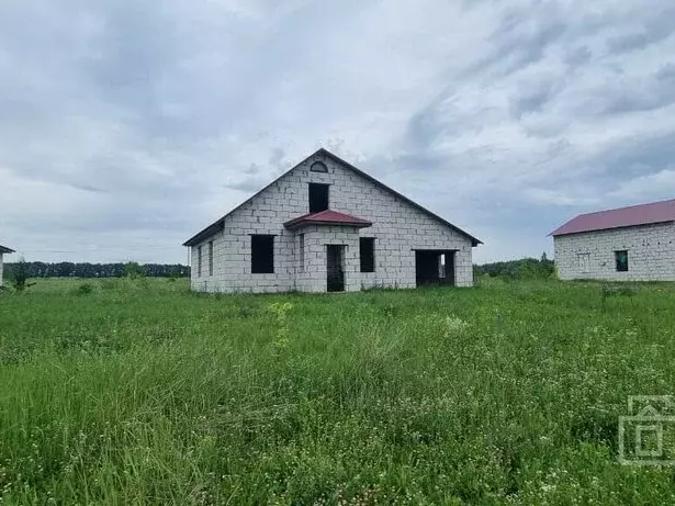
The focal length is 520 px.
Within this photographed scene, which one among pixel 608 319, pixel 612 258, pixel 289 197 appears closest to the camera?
pixel 608 319

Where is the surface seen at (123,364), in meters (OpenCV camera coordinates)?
(-1.91, 1.00, 4.67)

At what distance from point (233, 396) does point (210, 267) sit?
18608 mm

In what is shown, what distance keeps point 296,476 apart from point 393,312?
26.0 feet

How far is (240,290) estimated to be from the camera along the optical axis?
61.9 feet

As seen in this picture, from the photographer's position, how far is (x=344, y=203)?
2058 cm

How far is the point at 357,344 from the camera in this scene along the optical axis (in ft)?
19.4

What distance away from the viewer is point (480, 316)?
31.3 ft

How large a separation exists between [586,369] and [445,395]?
190 centimetres

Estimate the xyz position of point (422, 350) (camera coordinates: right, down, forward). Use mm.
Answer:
(1029, 1184, 6243)

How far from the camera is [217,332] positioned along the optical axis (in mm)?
7801

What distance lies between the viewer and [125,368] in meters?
4.61

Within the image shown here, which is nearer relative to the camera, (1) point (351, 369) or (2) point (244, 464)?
(2) point (244, 464)

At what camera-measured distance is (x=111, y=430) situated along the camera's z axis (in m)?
3.59

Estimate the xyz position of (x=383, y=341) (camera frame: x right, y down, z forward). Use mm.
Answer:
(559, 1068, 6200)

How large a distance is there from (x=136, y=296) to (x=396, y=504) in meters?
15.6

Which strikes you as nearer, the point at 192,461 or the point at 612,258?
the point at 192,461

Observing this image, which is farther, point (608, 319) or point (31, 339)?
point (608, 319)

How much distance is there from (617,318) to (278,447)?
754 centimetres

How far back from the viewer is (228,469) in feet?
10.7

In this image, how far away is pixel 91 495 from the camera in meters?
2.89

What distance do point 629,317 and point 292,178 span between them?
44.6ft

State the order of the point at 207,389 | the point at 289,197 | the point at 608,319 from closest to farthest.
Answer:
the point at 207,389 → the point at 608,319 → the point at 289,197
